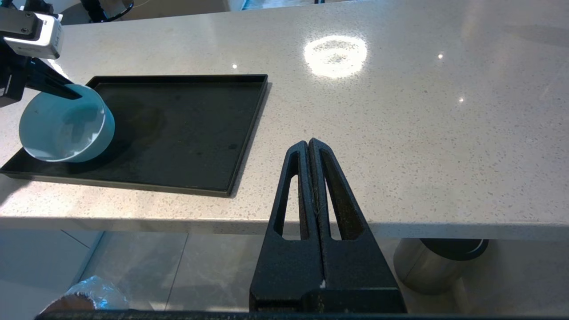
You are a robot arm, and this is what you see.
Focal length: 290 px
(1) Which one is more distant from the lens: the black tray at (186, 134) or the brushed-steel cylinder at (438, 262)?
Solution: the brushed-steel cylinder
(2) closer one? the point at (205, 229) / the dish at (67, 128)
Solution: the point at (205, 229)
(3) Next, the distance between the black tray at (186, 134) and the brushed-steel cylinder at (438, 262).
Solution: 77.4 centimeters
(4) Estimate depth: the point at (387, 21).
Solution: 60.0 centimeters
